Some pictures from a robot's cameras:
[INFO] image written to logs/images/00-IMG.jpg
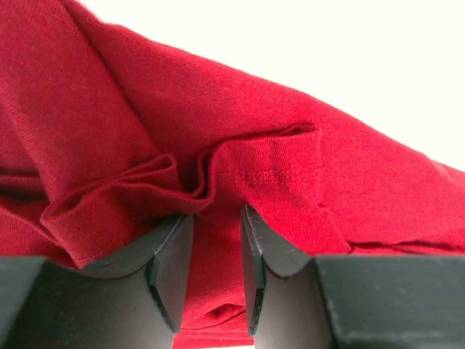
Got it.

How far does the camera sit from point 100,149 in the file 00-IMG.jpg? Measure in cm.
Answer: 11.9 cm.
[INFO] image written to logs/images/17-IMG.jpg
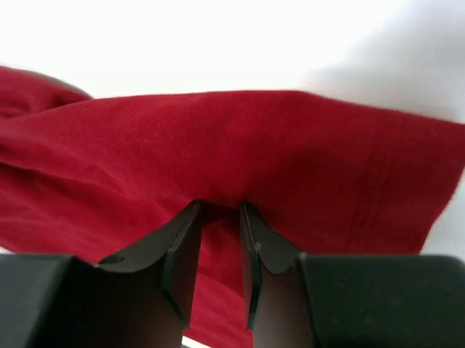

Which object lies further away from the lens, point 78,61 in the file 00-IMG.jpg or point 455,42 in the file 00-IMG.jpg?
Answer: Point 455,42 in the file 00-IMG.jpg.
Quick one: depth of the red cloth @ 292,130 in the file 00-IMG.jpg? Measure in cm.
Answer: 13.7 cm.
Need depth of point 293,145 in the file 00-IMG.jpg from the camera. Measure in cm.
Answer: 13.6 cm.
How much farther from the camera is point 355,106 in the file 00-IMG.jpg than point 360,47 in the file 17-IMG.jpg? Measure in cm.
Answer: 4.6 cm.
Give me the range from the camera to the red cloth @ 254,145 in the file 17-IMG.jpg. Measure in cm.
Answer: 12.1 cm.
